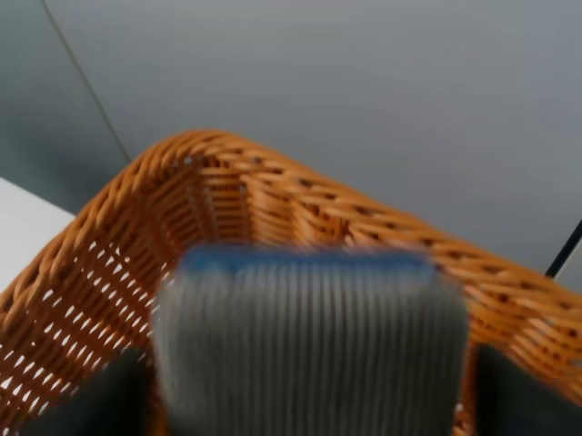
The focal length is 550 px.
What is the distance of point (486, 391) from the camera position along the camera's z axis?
0.393 ft

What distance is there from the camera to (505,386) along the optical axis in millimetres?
111

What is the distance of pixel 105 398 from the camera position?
9.1cm

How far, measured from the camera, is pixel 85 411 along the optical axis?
85 millimetres

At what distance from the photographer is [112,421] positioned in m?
0.095

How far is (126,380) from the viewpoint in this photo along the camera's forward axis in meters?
0.102

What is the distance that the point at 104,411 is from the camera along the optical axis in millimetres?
91

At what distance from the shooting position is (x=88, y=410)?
8.6cm

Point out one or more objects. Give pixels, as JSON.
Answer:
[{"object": "block", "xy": [309, 341]}]
